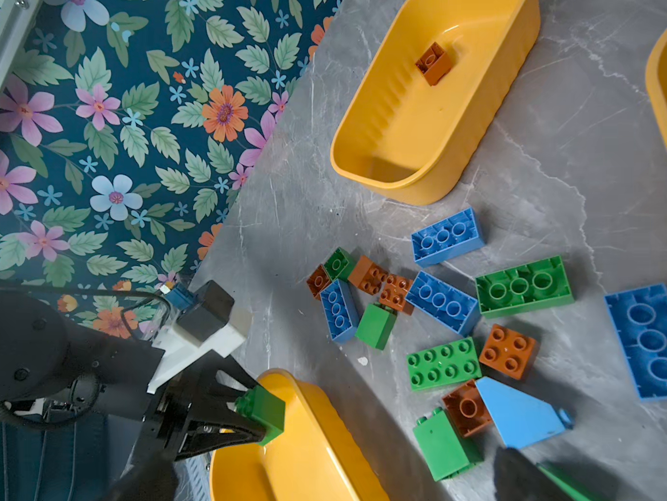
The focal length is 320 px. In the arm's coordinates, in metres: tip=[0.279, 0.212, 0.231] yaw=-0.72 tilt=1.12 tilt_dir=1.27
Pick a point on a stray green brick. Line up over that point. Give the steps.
Stray green brick: pixel (532, 286)
Where the gripper would land: (514, 465)
Offset right in the image ≈ 0.048 m
Offset up in the image ≈ 0.117 m
Image right, in the arm's axes = (cos(yaw), sin(yaw)) = (cos(-0.72), sin(-0.72)) = (0.752, -0.659)
Image up, in the arm's axes = (-sin(yaw), cos(yaw)) = (0.659, 0.752)
Move = offset right · image right + offset up · image up = 0.048 · (0.752, -0.659) + 0.117 · (0.659, 0.752) = (0.113, 0.056) m
Goal = tip + move = (0.279, 0.212) + (0.113, 0.056) = (0.392, 0.268) m
Distance to move = √(0.113² + 0.056²) = 0.126 m
Lined up before the move (within 0.02 m)? 0.126 ≥ 0.02, so no
